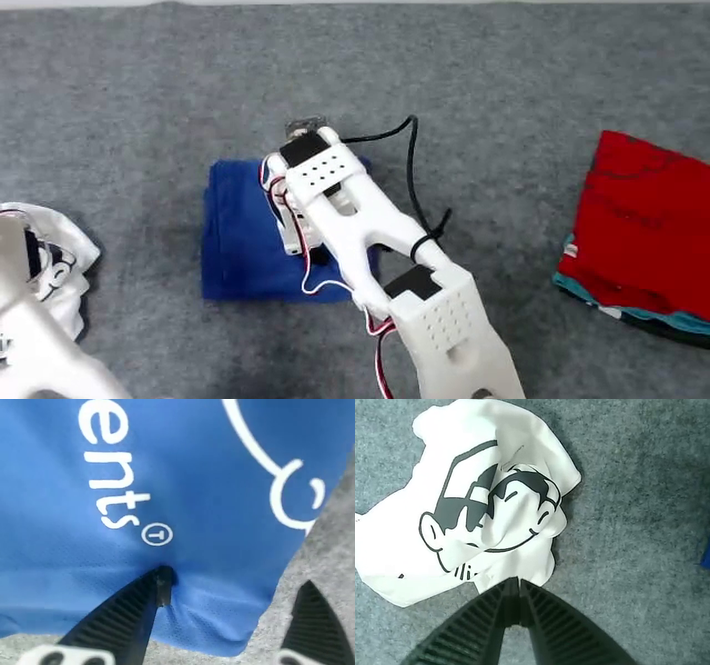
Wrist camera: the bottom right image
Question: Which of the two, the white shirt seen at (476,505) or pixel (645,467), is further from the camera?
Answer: pixel (645,467)

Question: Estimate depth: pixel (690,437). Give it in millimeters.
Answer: Pixel (690,437) sits about 237 millimeters away.

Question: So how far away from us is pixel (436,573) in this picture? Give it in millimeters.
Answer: 220 millimeters.

